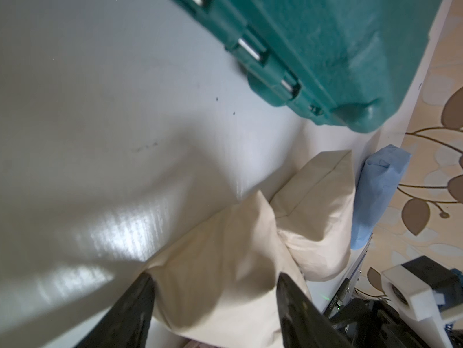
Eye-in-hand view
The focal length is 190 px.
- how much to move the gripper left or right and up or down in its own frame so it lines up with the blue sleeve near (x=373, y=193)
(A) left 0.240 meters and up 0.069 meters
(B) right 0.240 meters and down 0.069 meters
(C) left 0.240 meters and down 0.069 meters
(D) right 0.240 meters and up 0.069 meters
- (B) right 0.240 meters and down 0.069 meters
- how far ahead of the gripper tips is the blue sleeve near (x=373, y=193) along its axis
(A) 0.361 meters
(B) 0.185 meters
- (B) 0.185 meters
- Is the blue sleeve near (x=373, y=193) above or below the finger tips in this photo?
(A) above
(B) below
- (A) above
